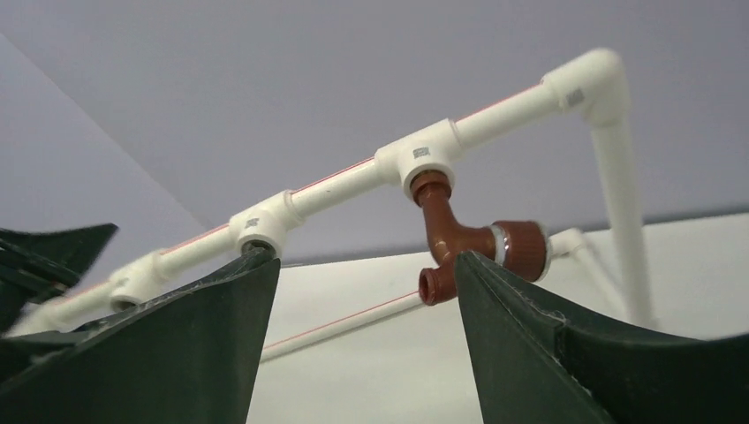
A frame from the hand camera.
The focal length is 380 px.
> Sideways move to line up with the brown faucet, please.
(A) left 1.9 in (B) right 1.9 in
B
> Forward gap along the tool axis between gripper tips and the brown faucet?
(A) 1.8 in (B) 3.3 in
A
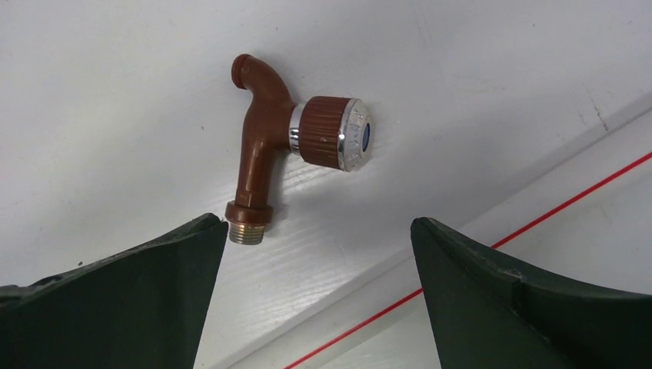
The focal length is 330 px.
> Forward gap along the tool axis between gripper tips and the brown tap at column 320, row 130?
(A) 0.8 in (B) 2.6 in (C) 1.8 in (D) 1.2 in
C
